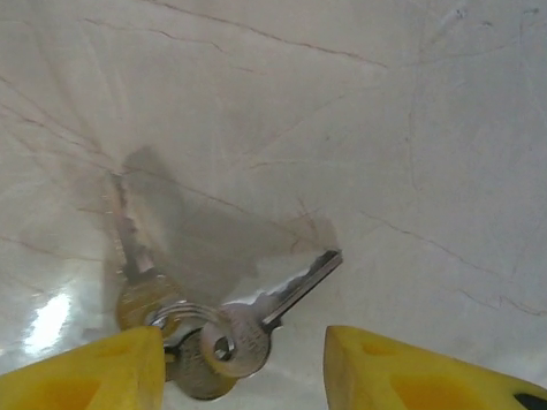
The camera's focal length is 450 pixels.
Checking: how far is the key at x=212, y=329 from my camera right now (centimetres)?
around 10.3 centimetres

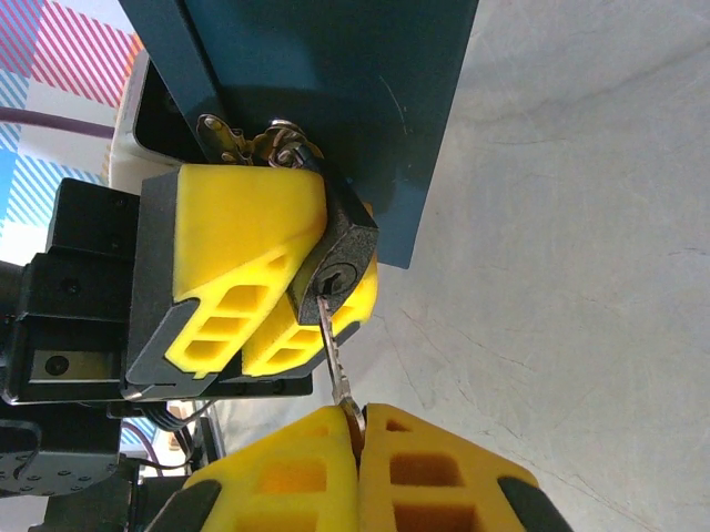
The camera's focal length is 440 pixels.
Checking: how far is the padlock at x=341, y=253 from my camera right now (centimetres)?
around 9.6 centimetres

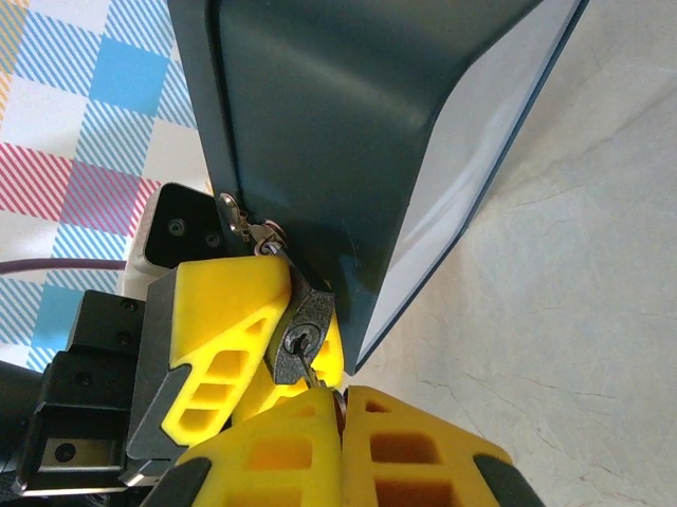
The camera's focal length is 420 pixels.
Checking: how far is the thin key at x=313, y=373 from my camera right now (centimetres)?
around 12.9 centimetres

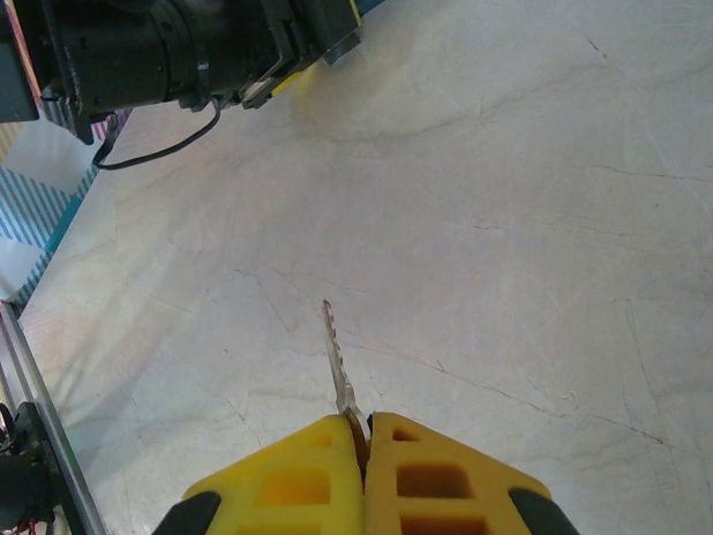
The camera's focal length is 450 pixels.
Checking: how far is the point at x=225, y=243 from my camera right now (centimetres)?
around 37.6 centimetres

